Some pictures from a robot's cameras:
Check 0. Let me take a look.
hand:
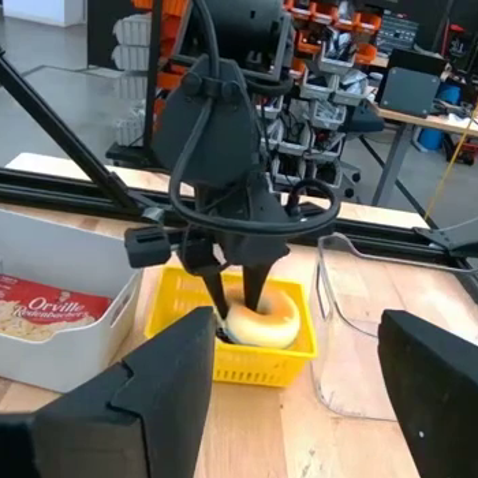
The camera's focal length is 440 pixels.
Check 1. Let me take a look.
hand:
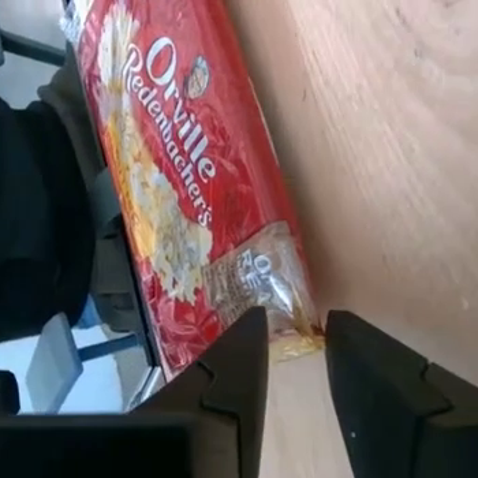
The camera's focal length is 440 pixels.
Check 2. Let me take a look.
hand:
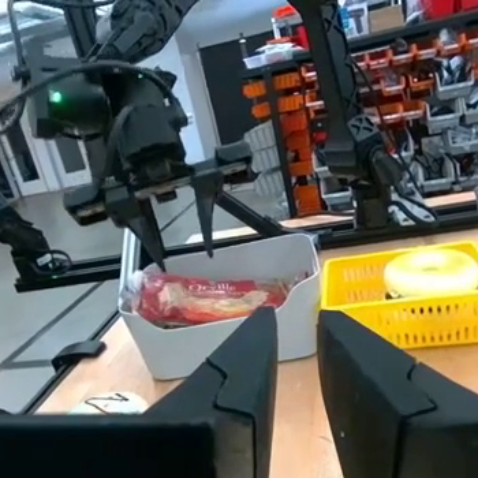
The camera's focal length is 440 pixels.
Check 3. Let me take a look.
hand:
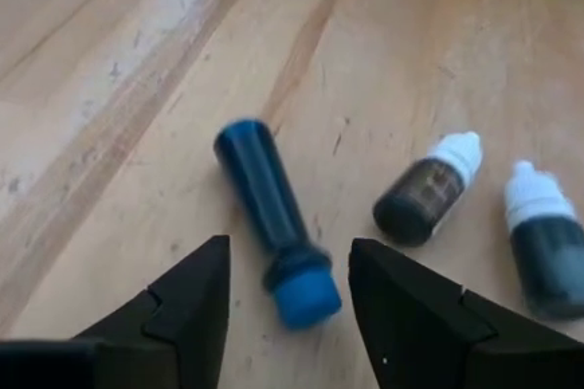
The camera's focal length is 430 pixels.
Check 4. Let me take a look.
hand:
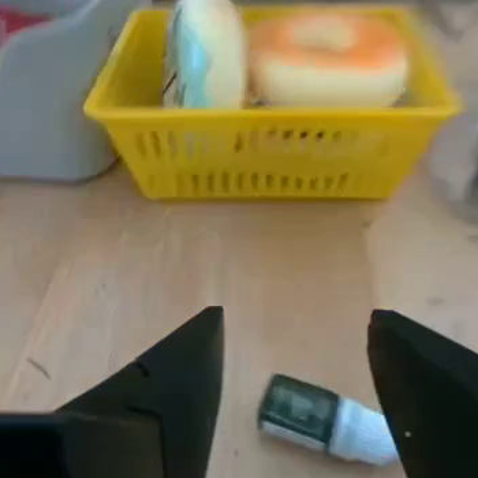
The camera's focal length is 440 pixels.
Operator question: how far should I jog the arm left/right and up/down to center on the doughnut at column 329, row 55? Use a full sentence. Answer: Move 0.9 inches to the right and 2.7 inches up to align with the doughnut at column 329, row 55.
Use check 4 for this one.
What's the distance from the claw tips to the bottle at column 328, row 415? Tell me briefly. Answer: Something like 1.7 inches.
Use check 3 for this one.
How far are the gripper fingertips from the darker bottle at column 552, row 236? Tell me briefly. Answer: I'd put it at 2.8 inches.
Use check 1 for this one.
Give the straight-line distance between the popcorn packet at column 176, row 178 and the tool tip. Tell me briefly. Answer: The gap is 2.5 inches.
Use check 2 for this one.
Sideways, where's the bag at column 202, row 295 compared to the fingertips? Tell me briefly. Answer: Just about 2.4 inches to the left.
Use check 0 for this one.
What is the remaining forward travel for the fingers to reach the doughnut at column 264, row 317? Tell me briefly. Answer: Around 10.4 inches forward.
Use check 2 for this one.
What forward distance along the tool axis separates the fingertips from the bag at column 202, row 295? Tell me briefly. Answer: That'd be 12.2 inches.
